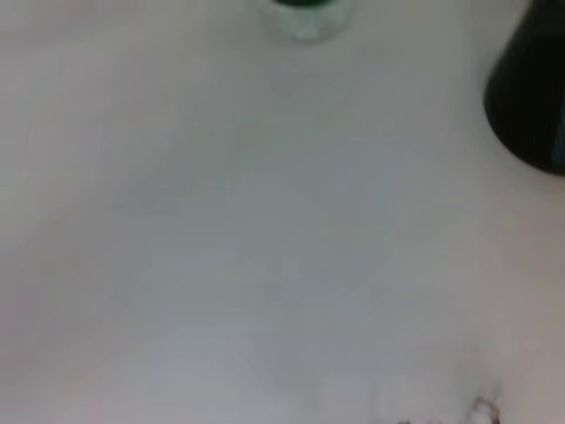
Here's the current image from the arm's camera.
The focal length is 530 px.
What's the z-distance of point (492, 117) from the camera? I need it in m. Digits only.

0.273

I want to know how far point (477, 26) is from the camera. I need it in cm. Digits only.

30.1

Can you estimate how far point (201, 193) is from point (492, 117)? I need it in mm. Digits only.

152

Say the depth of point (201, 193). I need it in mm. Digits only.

267

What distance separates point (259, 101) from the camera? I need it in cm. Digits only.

28.5

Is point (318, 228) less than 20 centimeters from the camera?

No.

